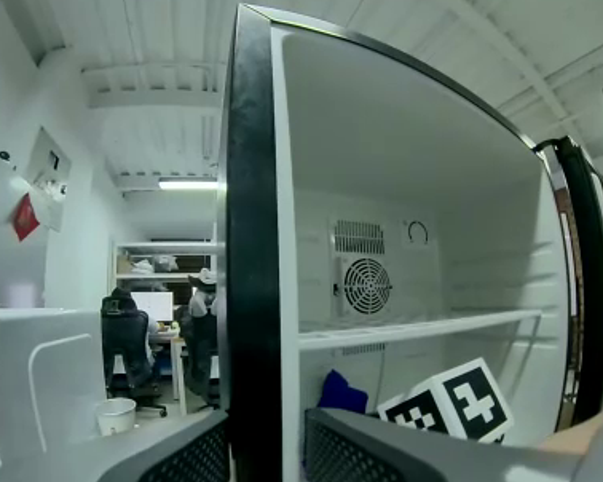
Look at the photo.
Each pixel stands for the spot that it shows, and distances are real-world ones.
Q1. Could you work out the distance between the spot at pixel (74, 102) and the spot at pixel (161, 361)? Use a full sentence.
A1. The actual distance between the spot at pixel (74, 102) and the spot at pixel (161, 361) is close to 9.3 feet.

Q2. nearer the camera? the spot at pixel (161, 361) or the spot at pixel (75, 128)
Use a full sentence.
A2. Between the spot at pixel (161, 361) and the spot at pixel (75, 128), the one that comes first in depth is the spot at pixel (75, 128).

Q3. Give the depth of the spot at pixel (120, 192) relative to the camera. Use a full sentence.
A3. The distance between the camera and the spot at pixel (120, 192) comes out to 9.9 feet.

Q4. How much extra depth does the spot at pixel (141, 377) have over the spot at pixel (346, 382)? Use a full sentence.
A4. Measured from the camera, the spot at pixel (141, 377) sits behind the spot at pixel (346, 382) by 4.2 feet.

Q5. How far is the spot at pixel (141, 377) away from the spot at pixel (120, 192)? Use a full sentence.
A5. The estimated distance from the spot at pixel (120, 192) to the spot at pixel (141, 377) is 9.0 feet.

